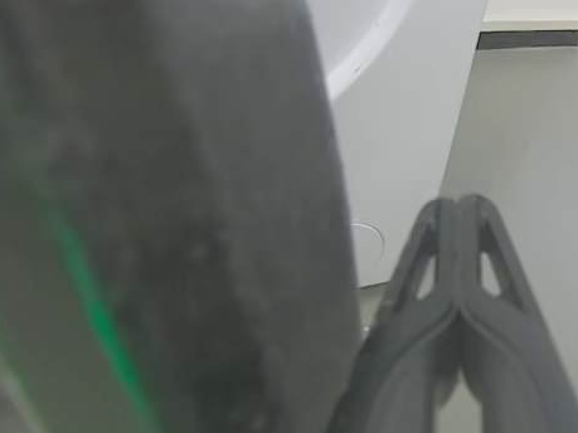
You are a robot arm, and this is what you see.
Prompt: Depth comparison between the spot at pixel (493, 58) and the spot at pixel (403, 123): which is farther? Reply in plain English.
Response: Of the spot at pixel (493, 58) and the spot at pixel (403, 123), the more remote from the camera is the spot at pixel (493, 58).

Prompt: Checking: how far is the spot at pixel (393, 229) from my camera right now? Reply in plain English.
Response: The scene depth at the spot at pixel (393, 229) is 68.0 cm.

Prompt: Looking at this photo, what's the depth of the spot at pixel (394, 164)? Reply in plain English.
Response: Looking through the camera, the spot at pixel (394, 164) is about 61.2 cm away.

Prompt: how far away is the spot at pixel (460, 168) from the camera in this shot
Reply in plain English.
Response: The range from the camera to the spot at pixel (460, 168) is 95.3 cm.

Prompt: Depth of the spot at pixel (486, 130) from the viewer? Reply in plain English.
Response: The camera sees the spot at pixel (486, 130) at a depth of 103.8 cm.

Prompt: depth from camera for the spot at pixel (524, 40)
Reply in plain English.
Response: The spot at pixel (524, 40) lies at roughly 126.5 cm from the camera.

